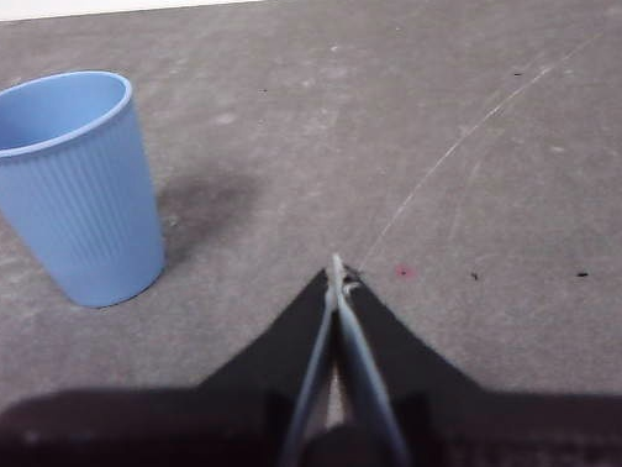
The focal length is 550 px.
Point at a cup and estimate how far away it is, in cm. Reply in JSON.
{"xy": [62, 182], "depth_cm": 24.7}
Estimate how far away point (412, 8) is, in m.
0.64
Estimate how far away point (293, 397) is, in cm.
7.6
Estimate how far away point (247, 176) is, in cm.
39.2
